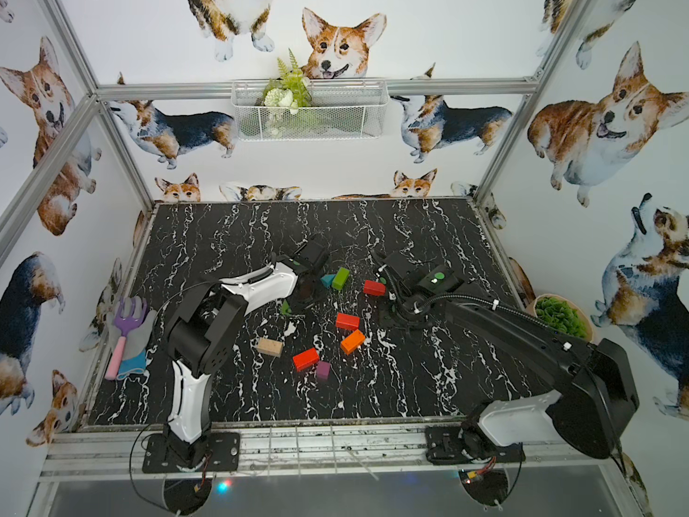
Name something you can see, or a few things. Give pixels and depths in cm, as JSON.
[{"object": "natural wood block", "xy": [271, 347], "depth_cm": 87.7}, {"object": "purple cube block", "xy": [324, 368], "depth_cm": 86.2}, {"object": "orange block", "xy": [353, 342], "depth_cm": 88.8}, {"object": "red block", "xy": [344, 321], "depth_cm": 92.3}, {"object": "red block", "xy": [303, 360], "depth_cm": 85.6}]
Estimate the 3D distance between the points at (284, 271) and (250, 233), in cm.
50.6
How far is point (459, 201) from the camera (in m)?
1.247
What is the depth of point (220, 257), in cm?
109.7
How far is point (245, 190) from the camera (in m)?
1.262
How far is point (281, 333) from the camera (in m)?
0.930
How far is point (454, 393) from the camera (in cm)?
83.3
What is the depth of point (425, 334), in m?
0.928
